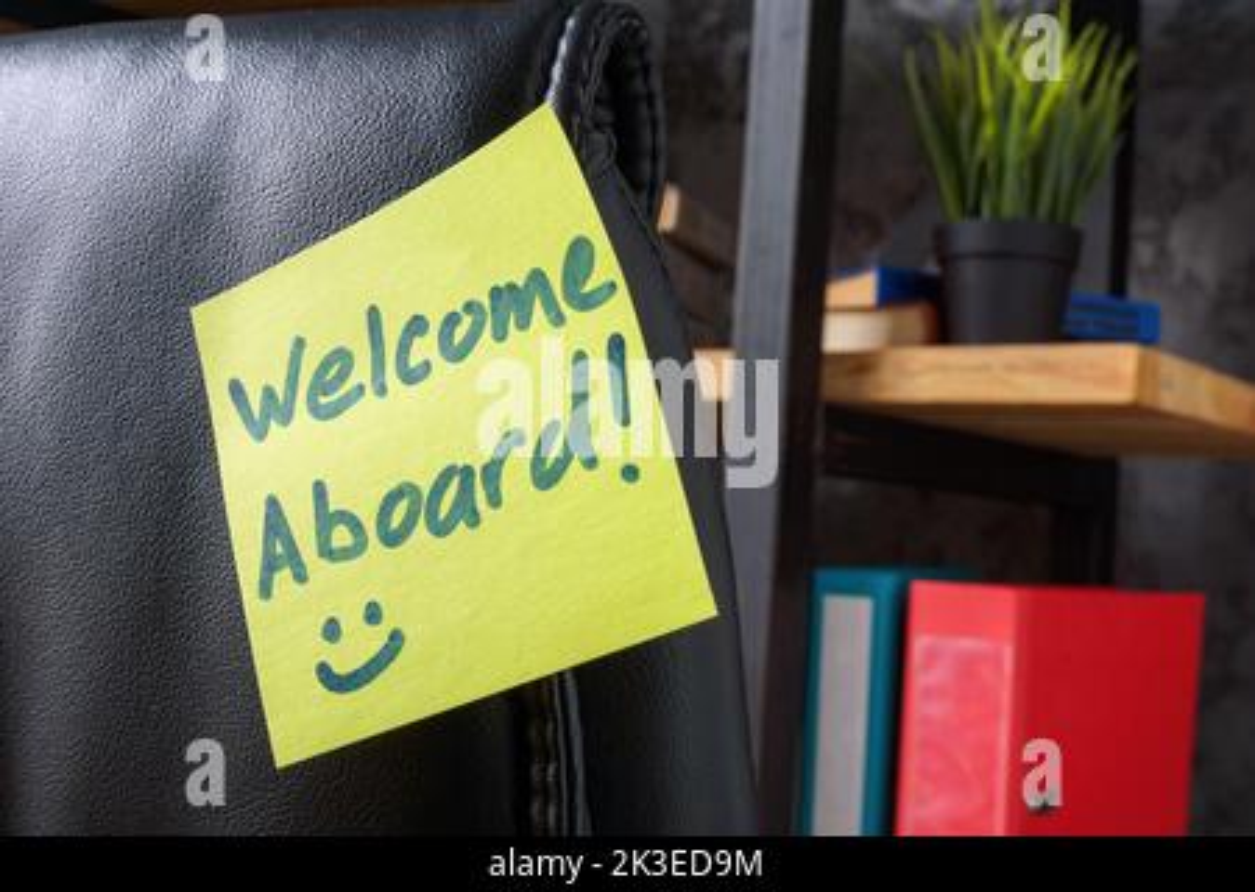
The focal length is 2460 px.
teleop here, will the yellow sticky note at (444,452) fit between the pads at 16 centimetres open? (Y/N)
Y
